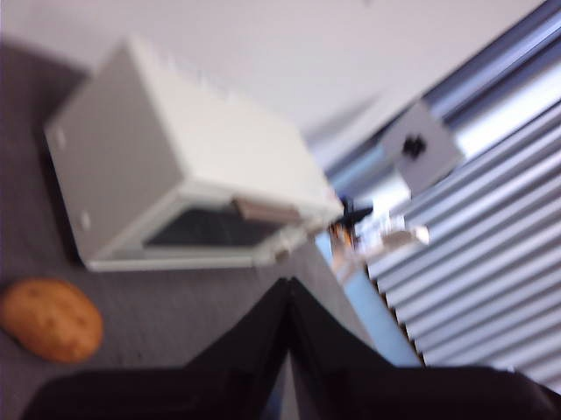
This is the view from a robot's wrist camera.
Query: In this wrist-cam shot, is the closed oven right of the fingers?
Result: No
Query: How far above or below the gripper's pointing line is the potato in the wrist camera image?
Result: 144 millimetres down
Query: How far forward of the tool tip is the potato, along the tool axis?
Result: 193 millimetres
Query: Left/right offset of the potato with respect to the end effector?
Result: 210 millimetres left
